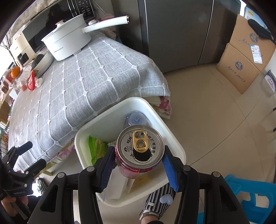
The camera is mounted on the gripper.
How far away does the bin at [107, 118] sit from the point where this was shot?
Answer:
283 millimetres
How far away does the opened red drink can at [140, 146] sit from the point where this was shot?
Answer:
99 millimetres
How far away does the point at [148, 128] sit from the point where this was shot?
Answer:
114 millimetres
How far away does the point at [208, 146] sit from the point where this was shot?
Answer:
453 millimetres
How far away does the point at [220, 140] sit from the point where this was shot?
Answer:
454 millimetres
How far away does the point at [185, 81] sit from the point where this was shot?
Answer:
618 millimetres
